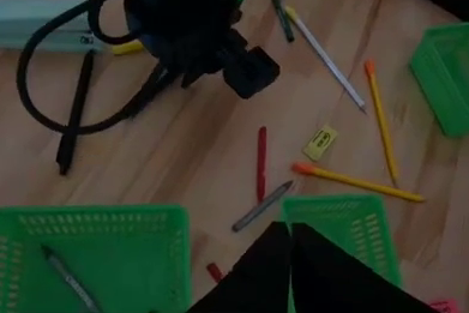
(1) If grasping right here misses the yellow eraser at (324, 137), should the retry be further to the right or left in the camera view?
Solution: Right.
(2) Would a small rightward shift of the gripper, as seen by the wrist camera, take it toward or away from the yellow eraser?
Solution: Toward.
